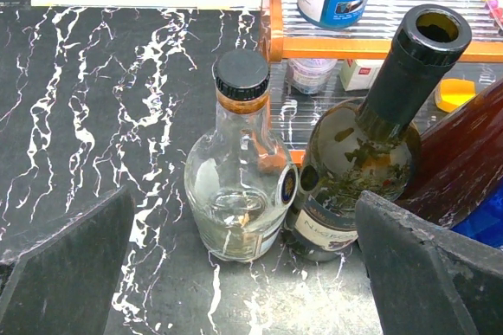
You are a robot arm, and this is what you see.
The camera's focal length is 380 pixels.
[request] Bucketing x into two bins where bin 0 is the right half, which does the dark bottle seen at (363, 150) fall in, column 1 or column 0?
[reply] Column 0.
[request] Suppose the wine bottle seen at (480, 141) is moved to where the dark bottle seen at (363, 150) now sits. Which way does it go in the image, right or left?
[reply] Left.
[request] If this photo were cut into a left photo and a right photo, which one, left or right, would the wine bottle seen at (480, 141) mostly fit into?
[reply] Right.
